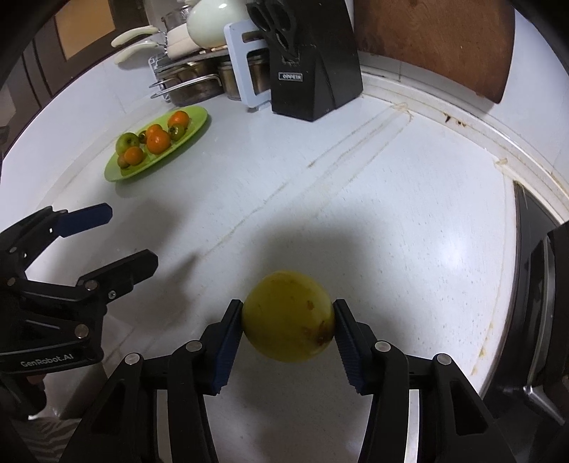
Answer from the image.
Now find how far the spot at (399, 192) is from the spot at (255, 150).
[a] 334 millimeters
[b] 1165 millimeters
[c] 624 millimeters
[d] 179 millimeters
d
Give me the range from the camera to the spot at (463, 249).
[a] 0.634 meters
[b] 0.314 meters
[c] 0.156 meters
c
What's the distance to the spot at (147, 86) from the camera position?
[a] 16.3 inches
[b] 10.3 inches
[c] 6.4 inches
a
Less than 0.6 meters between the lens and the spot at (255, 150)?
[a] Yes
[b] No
a
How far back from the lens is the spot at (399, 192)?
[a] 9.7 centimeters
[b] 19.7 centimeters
b
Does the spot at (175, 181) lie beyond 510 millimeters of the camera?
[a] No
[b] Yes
a
